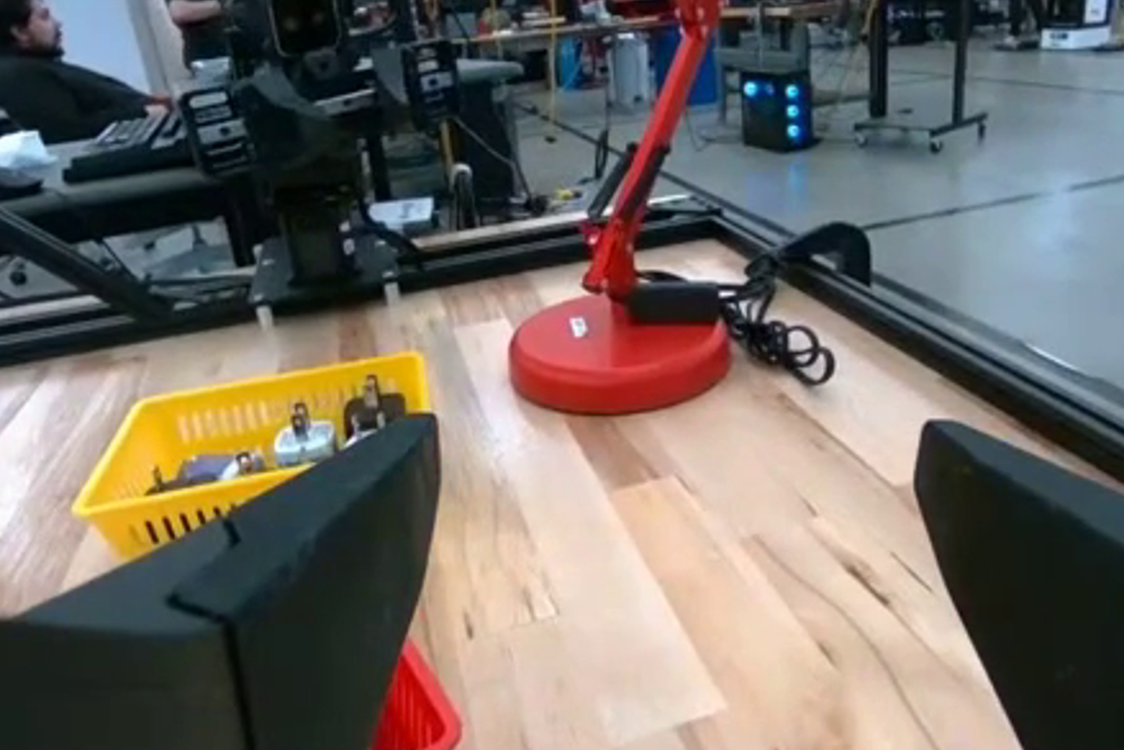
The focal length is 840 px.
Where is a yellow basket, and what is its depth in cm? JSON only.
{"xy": [224, 419], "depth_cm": 45.8}
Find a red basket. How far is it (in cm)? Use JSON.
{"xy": [417, 733], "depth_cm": 24.4}
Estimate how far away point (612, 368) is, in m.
0.508
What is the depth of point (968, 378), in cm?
49.2
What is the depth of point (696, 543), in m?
0.383
